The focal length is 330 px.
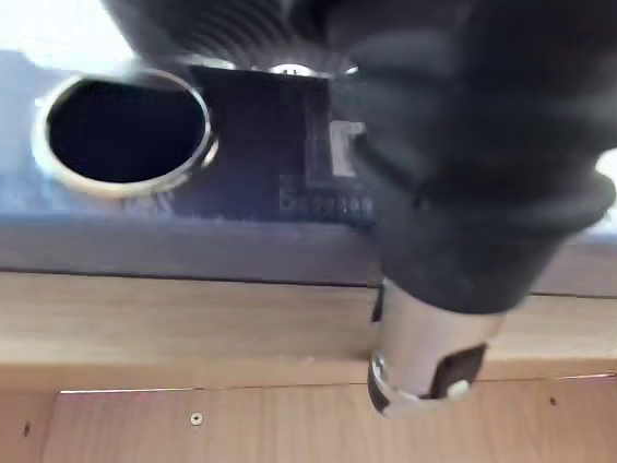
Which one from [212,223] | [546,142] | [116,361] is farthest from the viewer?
[116,361]

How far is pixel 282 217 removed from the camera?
0.070 m

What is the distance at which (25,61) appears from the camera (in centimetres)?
7.1

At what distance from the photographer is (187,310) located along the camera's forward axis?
0.283 feet

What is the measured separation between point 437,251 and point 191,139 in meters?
0.056

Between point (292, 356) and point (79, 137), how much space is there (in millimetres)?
79

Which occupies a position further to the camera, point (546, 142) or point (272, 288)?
point (272, 288)

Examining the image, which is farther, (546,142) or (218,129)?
(218,129)

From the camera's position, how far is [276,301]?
0.289 feet

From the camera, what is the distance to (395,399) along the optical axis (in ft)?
0.283

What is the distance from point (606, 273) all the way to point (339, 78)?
0.286 feet

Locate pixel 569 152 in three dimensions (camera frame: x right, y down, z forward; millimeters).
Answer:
(38, -12, 49)

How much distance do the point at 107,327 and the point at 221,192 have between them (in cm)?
5.1

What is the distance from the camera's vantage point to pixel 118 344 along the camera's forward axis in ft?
0.297

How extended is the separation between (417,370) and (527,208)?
0.150ft

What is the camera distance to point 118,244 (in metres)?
0.071

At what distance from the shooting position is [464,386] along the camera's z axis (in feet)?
0.267

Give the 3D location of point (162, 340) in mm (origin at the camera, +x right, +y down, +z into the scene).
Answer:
(-41, 30, 92)

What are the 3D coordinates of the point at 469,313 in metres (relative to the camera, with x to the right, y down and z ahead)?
(0.033, 0.017, 0.068)

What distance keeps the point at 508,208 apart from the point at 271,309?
6.1 centimetres

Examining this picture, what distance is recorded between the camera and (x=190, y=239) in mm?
70

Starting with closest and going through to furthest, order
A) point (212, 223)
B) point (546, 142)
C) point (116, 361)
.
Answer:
point (546, 142) → point (212, 223) → point (116, 361)
